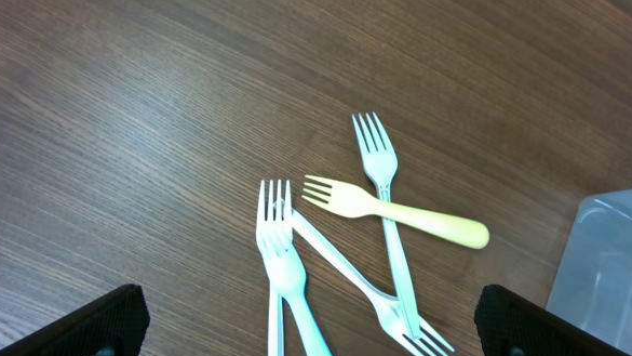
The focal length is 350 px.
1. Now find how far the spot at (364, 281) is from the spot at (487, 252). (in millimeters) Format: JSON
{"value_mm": 111}
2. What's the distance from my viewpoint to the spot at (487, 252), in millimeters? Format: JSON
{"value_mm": 290}
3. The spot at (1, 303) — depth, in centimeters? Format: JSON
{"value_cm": 22.9}
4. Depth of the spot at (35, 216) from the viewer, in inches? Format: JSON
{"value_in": 9.5}
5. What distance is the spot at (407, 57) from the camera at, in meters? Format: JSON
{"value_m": 0.307}
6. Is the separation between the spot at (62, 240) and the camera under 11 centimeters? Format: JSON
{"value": false}
